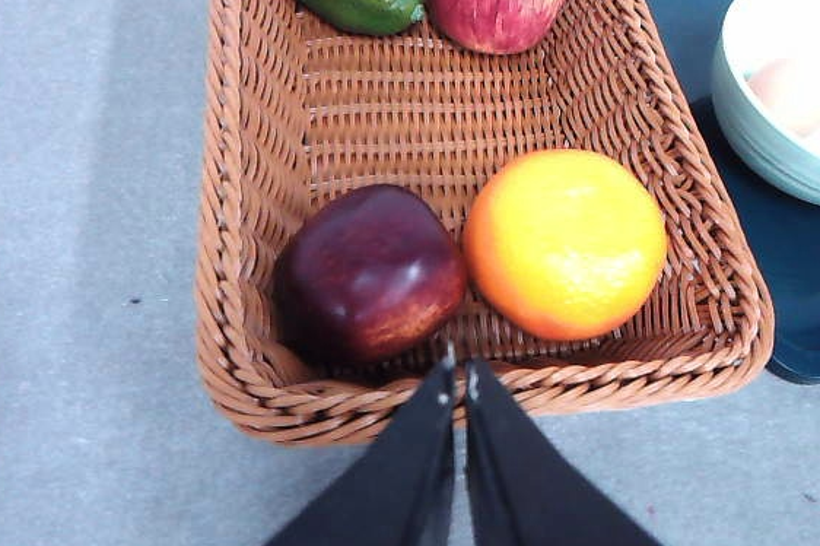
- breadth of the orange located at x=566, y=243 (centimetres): 7.2
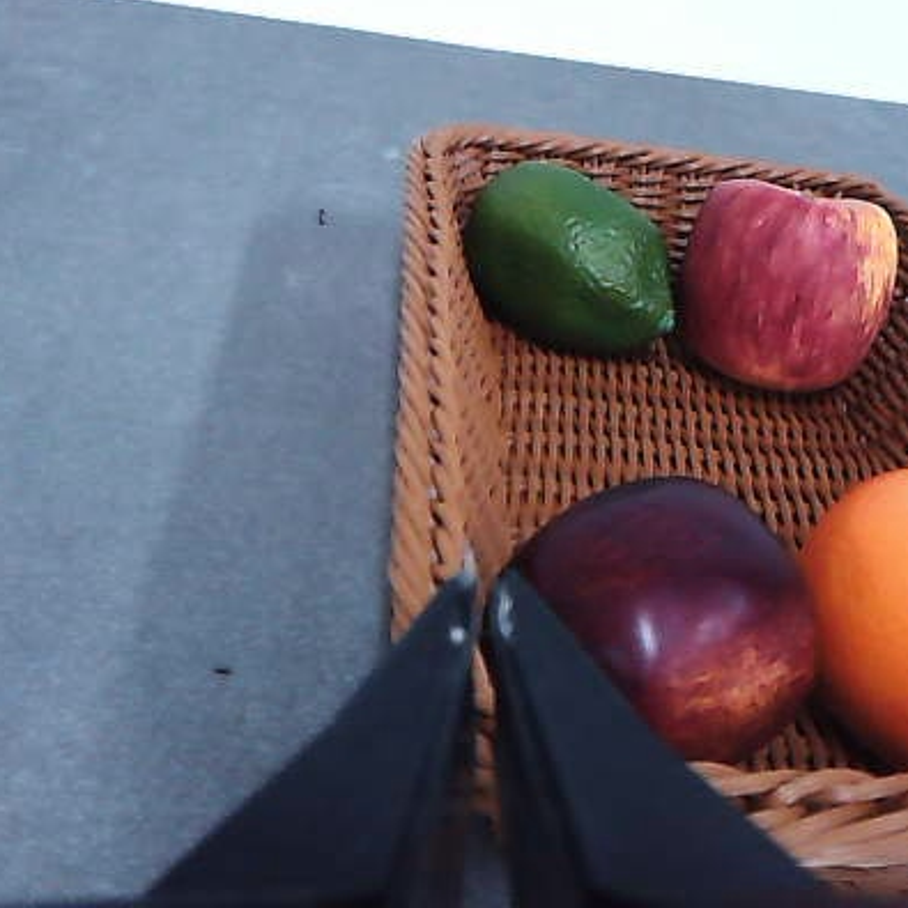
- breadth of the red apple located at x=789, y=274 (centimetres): 6.8
